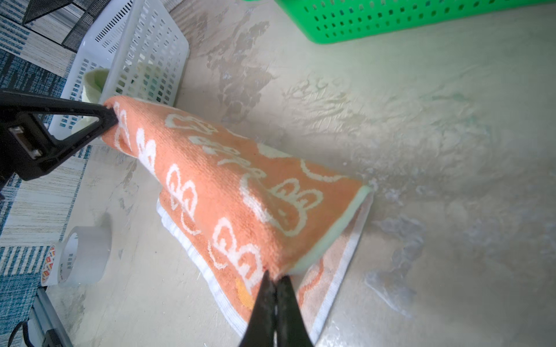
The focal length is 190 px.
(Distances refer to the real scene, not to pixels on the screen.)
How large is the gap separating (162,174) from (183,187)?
32mm

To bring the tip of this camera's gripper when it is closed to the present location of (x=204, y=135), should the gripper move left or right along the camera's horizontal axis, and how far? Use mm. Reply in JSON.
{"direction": "left", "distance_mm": 63}

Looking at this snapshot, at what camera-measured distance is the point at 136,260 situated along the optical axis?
31.3cm

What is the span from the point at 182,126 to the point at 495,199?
0.751 ft

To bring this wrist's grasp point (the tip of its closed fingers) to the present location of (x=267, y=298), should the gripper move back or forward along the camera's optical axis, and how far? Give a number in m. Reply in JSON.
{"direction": "back", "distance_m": 0.021}

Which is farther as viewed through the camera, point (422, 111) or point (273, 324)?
point (422, 111)

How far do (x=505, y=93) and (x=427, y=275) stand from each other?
120 millimetres

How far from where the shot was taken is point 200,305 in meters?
0.219

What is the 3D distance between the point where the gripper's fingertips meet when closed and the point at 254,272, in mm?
10

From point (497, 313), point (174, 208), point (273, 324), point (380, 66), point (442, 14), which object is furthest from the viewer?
point (174, 208)

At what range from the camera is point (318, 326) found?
5.97 inches

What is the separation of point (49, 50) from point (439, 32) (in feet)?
3.017

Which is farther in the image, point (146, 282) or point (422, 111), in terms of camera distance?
point (146, 282)

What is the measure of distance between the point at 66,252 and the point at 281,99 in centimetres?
49.5

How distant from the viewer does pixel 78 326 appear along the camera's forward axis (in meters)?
0.369

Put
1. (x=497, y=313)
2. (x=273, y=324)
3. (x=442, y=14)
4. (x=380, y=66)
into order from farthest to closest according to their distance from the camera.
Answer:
1. (x=380, y=66)
2. (x=442, y=14)
3. (x=497, y=313)
4. (x=273, y=324)

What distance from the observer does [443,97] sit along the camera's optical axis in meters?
0.142

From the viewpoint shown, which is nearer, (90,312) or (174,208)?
(174,208)

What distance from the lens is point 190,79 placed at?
35.3cm

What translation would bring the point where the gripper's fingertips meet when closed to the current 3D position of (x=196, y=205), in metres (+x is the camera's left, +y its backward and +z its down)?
(0.051, -0.036, -0.029)

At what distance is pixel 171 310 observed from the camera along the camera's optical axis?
9.53 inches

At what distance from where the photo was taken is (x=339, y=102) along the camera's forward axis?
0.608ft

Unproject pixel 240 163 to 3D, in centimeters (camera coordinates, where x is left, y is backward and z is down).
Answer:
(2.6, -14.9, -0.5)

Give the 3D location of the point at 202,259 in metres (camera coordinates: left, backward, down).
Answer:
(0.085, -0.231, 0.098)

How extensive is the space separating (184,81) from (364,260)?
38.6 cm

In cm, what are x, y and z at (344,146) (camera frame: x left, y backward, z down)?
(-6.2, -17.3, -2.0)

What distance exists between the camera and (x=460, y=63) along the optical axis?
14.1 cm
